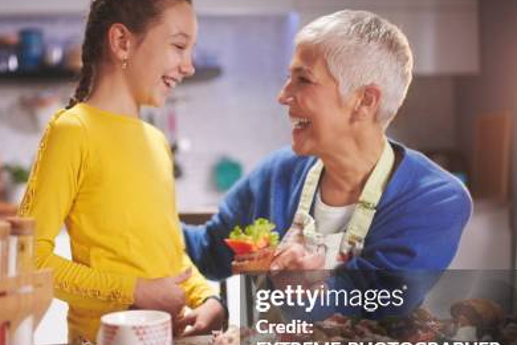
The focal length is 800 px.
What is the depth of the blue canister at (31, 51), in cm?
428.1
